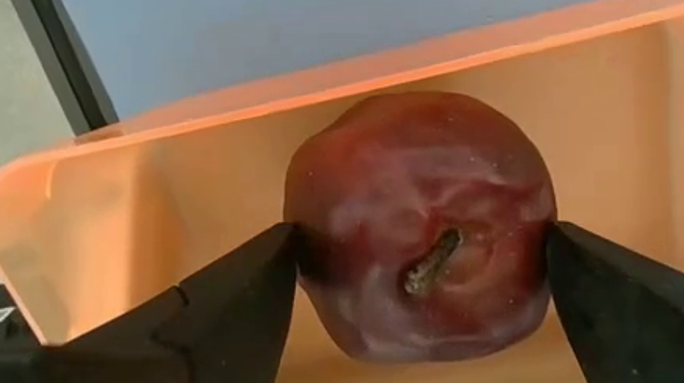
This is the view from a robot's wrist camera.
how far do my fingers have to go to hit the dark red fruit at (418, 222), each way
Measure in centimetres.

0.1 cm left, 0.9 cm up, 1.0 cm back

